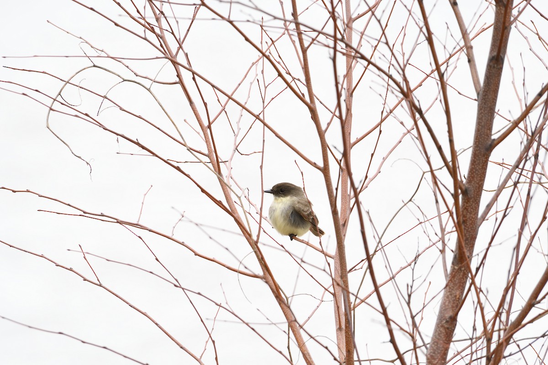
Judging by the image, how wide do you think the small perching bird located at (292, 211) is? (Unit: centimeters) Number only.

8

